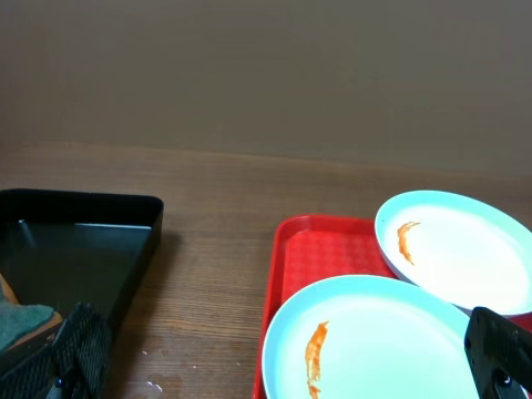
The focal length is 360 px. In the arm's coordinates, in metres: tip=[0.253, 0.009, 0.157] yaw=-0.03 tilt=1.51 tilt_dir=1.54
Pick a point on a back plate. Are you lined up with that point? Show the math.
Back plate: at (459, 249)
Going straight down, the gripper lands: below the picture
Gap right in the picture ≈ 0.209 m
Gap up in the picture ≈ 0.259 m
Picture right, in the arm's axes = (cos(yaw), sin(yaw)) = (cos(-0.03), sin(-0.03)) = (1.000, -0.030)
Picture up, in the arm's axes = (-sin(yaw), cos(yaw)) = (0.030, 1.000)
Move = gap right × picture right + gap up × picture up = 0.209 × (1.000, -0.030) + 0.259 × (0.030, 1.000) = (0.217, 0.253) m
New position = tip + move = (0.253, 0.009) + (0.217, 0.253) = (0.470, 0.262) m
Length of the move = √(0.217² + 0.253²) = 0.333 m
Lined up (within 0.02 m)? 0.333 ≥ 0.02, so no
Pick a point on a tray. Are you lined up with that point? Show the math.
Tray: at (314, 244)
Going straight down, the gripper lands: below the picture
Gap right in the picture ≈ 0.044 m
Gap up in the picture ≈ 0.261 m
Picture right, in the arm's axes = (cos(yaw), sin(yaw)) = (cos(-0.03), sin(-0.03)) = (1.000, -0.030)
Picture up, in the arm's axes = (-sin(yaw), cos(yaw)) = (0.030, 1.000)
Move = gap right × picture right + gap up × picture up = 0.044 × (1.000, -0.030) + 0.261 × (0.030, 1.000) = (0.052, 0.260) m
New position = tip + move = (0.253, 0.009) + (0.052, 0.260) = (0.305, 0.269) m
Length of the move = √(0.052² + 0.260²) = 0.265 m
Lined up (within 0.02 m)? 0.265 ≥ 0.02, so no
